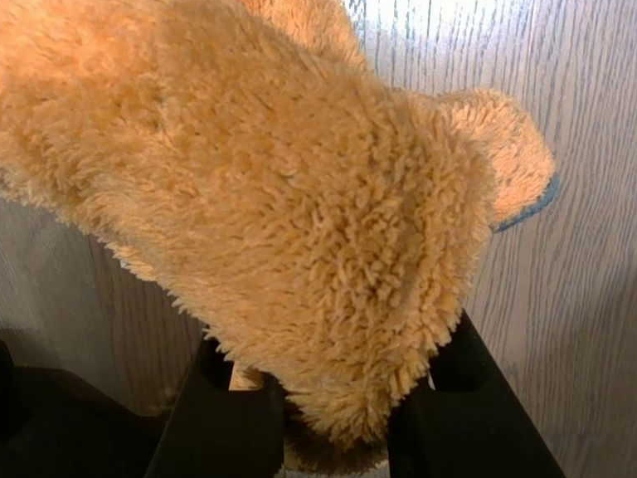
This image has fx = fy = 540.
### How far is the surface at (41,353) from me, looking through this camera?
51.5cm

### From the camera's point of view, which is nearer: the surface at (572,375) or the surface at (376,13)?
The surface at (376,13)

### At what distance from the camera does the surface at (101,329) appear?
50.7cm

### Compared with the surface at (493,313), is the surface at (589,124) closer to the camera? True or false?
True

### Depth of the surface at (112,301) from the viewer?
49.6cm

